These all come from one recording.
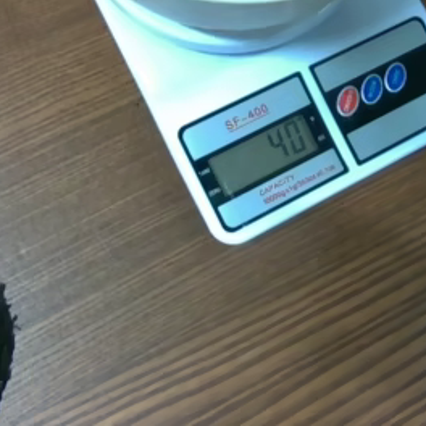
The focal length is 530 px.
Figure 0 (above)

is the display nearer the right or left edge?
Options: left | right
right
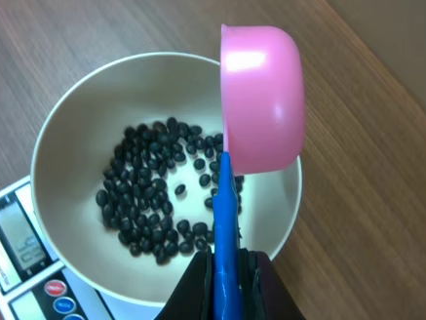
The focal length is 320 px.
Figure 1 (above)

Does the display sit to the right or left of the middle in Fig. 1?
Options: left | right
left
